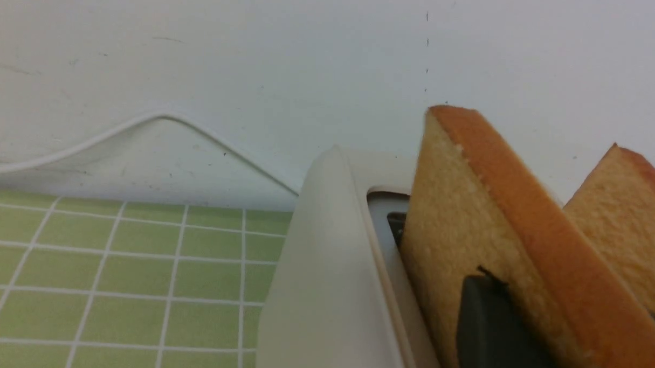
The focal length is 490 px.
Prompt: i need the depth for point (419, 59)
I need it in millimeters. Answer in JSON.
Response: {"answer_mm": 398}

Prompt: i need the depth for point (42, 259)
I need it in millimeters. Answer in JSON.
Response: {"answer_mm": 345}

Prompt: i need the depth for point (371, 213)
I need it in millimeters. Answer in JSON.
Response: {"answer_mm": 201}

Prompt: i need the depth for point (485, 181)
I need it in millimeters. Answer in JSON.
Response: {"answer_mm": 107}

Prompt: i need the depth for point (142, 358)
I need it in millimeters. Answer in JSON.
Response: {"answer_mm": 302}

Prompt: i need the depth for point (447, 188)
I need it in millimeters. Answer in JSON.
Response: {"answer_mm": 127}

Prompt: Between point (42, 259) and point (371, 213), how far is it, in millimeters? Answer in JSON.
Response: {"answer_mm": 264}

Prompt: camera to point (554, 83) distance pls
I need it in millimeters. Answer in JSON.
Response: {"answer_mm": 430}

